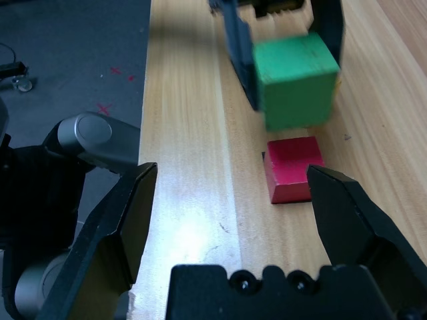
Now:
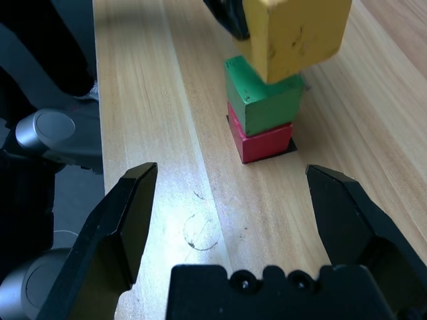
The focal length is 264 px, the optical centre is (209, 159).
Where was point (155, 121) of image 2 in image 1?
[192, 146]
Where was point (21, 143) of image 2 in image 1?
[60, 141]
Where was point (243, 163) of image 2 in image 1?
[272, 203]
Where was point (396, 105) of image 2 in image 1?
out of view
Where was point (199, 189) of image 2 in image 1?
[225, 221]
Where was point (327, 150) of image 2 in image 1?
hidden
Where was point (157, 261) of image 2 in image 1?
hidden
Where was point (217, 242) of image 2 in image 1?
hidden
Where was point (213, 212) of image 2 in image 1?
[236, 248]
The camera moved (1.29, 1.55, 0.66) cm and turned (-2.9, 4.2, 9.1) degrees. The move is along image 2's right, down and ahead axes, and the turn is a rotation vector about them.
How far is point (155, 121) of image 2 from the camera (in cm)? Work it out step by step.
Same point in image 1: (192, 146)
Lens distortion: small
Corrected for the turn = (192, 146) rotated by (2.9, -4.2, -9.1) degrees = (169, 137)
Disparity in y = 137 - 121 = 16 px
Pixels from centre = 137 - 159 = -22 px
Depth = (focal length * move down - pixels from centre * move ahead) / disparity = (264 * 1.55 - (-22) * 0.66) / 16 = (409.2 - (-14.52)) / 16 = 423.72 / 16 = 26.5 cm
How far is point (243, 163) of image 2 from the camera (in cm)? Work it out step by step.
Same point in image 1: (272, 203)
Lens distortion: small
Corrected for the turn = (272, 203) rotated by (2.9, -4.2, -9.1) degrees = (257, 180)
Disparity in y = 180 - 163 = 17 px
Pixels from centre = 180 - 159 = 21 px
Depth = (focal length * move down - pixels from centre * move ahead) / disparity = (264 * 1.55 - 21 * 0.66) / 17 = (409.2 - 13.86) / 17 = 395.34 / 17 = 23.3 cm
